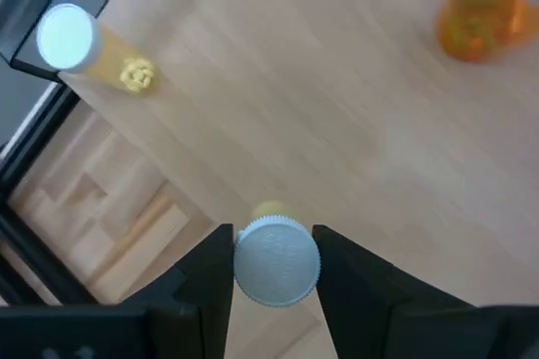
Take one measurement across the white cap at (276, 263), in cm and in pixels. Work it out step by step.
Physical size ≈ 2.7 cm
Opposite edges: (276, 215), (276, 306)
Size in the image = 306 − 215 = 91 px
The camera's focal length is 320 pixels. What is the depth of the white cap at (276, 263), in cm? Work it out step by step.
Depth = focal length × physical size / size in the image = 320 × 2.7 / 91 = 9.5 cm
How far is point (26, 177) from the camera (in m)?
0.378
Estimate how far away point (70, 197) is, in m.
0.367
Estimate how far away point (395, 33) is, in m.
0.162
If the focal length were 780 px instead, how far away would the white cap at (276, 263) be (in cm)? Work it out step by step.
Depth = focal length × physical size / size in the image = 780 × 2.7 / 91 = 23.1 cm
